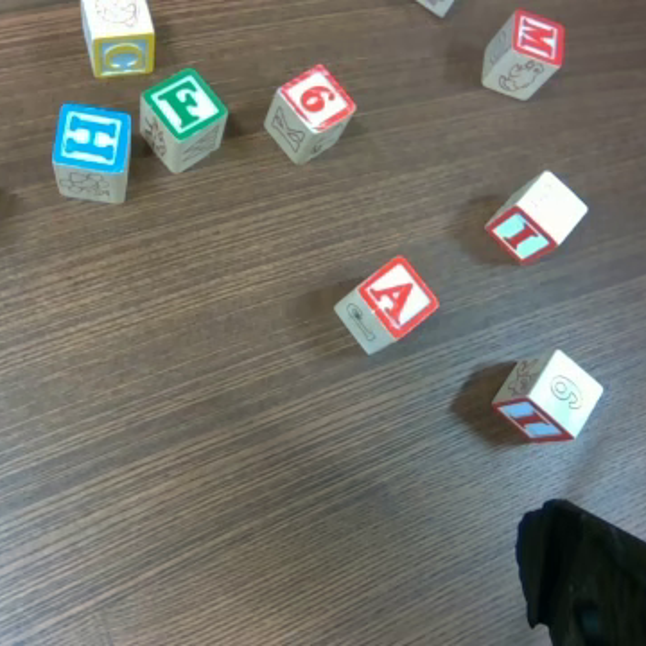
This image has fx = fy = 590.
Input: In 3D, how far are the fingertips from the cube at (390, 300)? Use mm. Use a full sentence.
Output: The cube at (390, 300) sits 176 millimeters from the gripper's fingertips.
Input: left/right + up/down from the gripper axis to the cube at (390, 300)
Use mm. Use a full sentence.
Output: In the gripper's own frame, pointing the fingers straight at the cube at (390, 300) calls for a shift of 59 millimeters right and 31 millimeters down.
